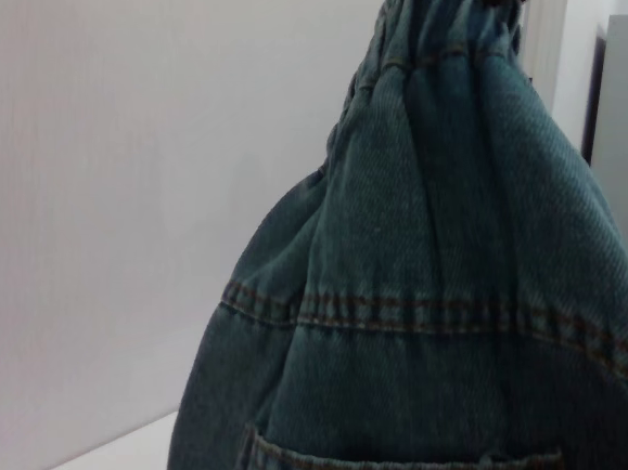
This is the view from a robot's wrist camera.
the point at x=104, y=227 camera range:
0.436 metres
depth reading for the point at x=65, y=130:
0.393 metres
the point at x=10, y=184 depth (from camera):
0.372 metres
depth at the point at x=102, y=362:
0.465 metres
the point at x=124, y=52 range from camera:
0.414 metres
